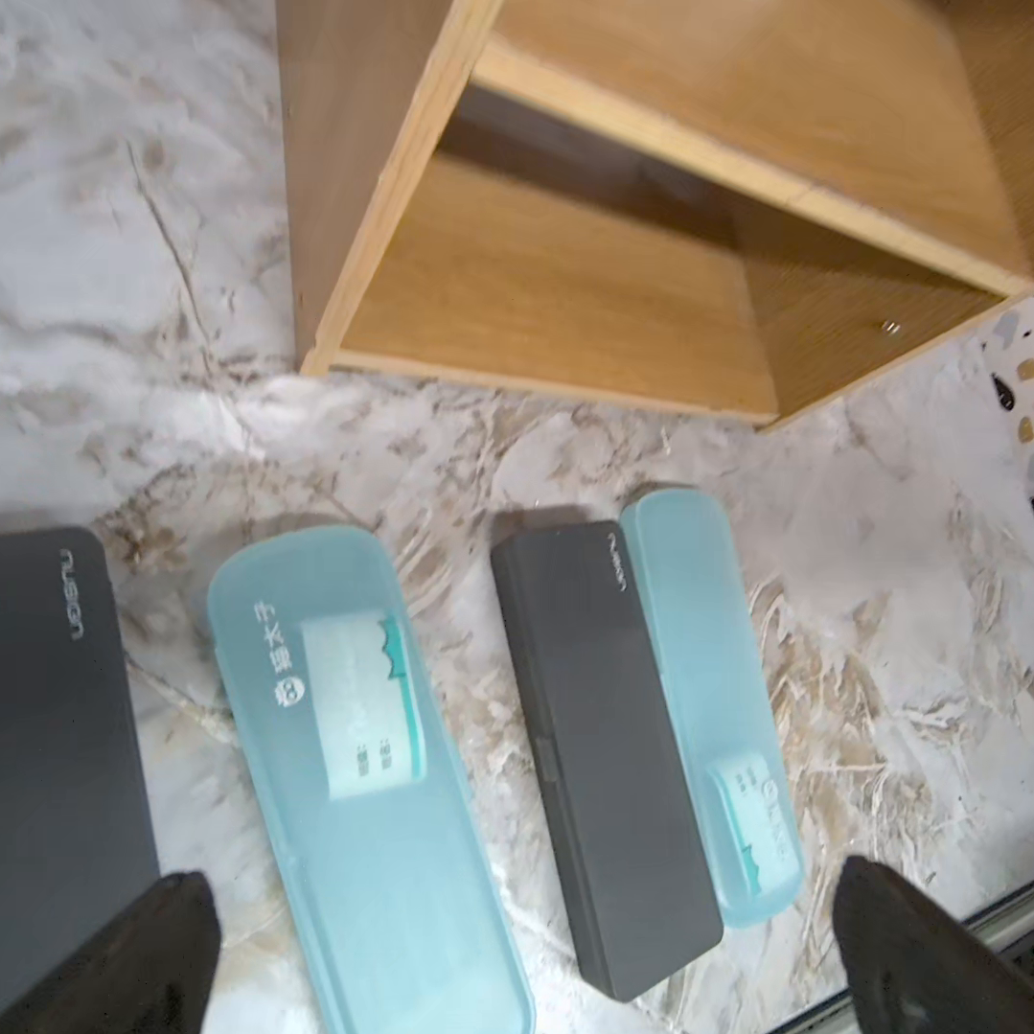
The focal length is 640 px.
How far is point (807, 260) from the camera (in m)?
0.409
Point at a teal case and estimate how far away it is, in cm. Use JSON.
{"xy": [349, 748], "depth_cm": 24.6}
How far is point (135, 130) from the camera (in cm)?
28.4
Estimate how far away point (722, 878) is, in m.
0.319
